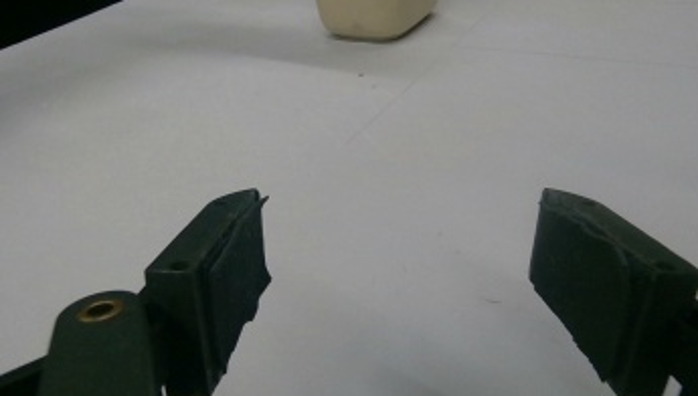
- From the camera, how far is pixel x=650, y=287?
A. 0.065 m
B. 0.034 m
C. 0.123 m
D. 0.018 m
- A
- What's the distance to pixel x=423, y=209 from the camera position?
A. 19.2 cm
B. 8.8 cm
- A
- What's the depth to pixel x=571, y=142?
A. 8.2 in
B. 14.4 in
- A
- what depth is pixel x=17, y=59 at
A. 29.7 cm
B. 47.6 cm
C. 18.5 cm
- B
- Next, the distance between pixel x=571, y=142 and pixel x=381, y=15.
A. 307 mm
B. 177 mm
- B
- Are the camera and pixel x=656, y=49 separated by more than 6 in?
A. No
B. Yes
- B
